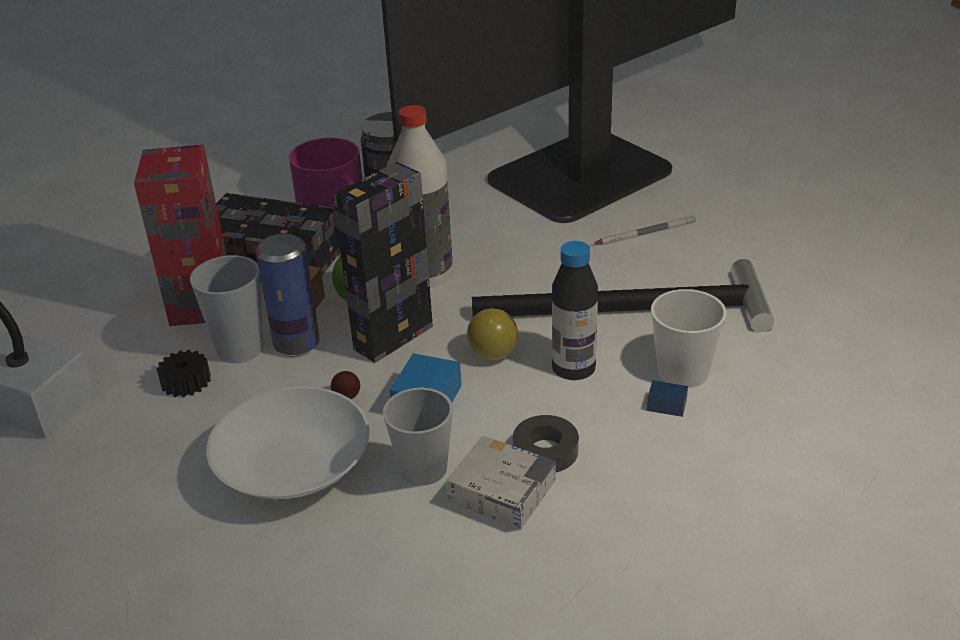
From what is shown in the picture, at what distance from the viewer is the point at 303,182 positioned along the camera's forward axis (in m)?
1.467

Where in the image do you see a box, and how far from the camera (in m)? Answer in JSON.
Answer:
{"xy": [178, 223], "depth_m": 1.254}

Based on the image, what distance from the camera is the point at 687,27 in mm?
1583

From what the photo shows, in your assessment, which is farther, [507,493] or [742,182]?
[742,182]

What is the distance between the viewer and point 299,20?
2090 mm

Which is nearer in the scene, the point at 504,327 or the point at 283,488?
the point at 283,488

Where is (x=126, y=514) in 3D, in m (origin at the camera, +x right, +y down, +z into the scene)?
(-0.338, 0.186, 1.089)

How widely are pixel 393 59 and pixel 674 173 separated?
48.2cm

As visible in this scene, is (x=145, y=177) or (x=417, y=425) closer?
(x=417, y=425)

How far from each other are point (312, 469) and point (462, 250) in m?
0.421

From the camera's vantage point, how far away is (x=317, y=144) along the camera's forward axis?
1523 mm

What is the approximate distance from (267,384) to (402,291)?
0.178 m

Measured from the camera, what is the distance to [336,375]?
1201mm

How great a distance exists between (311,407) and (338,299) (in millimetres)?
220

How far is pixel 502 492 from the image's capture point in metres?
1.054

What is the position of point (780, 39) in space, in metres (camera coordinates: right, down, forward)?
(0.511, -0.477, 1.936)

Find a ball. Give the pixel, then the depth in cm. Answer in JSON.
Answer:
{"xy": [492, 334], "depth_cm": 122.1}

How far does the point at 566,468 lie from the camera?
3.660ft

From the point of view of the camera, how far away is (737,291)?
4.283 feet
